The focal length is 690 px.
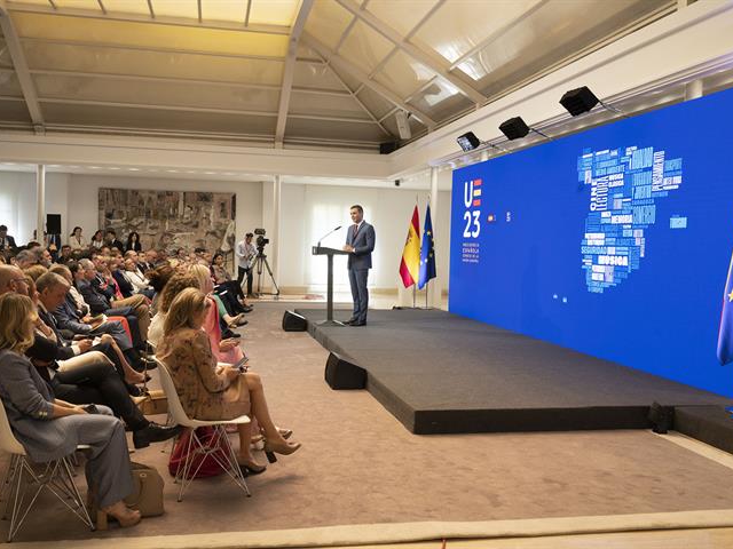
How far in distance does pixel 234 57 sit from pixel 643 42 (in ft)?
26.5

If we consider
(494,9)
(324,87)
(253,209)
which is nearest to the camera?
(494,9)

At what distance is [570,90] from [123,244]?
1166cm

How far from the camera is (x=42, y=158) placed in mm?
13756

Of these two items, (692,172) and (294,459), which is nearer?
(294,459)

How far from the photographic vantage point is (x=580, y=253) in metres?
7.68

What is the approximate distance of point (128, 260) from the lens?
392 inches

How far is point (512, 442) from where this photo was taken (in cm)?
459

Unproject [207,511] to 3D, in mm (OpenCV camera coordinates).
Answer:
(-755, 1130, 3269)

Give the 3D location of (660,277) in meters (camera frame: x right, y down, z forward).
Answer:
(2.64, 0.03, 6.29)

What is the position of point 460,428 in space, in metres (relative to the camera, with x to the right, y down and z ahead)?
(0.65, 1.06, 4.76)

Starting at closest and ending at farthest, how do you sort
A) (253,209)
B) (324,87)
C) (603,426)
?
(603,426) → (324,87) → (253,209)

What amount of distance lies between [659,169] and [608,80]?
1.06m

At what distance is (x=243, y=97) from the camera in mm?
13382

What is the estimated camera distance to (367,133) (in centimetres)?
1494

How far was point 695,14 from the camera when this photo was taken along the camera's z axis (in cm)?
544

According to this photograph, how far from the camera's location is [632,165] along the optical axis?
666cm

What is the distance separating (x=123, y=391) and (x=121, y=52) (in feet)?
31.5

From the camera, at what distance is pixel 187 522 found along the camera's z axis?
314 centimetres

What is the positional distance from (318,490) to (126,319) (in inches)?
150

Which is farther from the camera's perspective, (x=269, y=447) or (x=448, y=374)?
(x=448, y=374)

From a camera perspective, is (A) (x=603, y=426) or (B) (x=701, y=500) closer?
(B) (x=701, y=500)

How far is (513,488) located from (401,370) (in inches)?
100
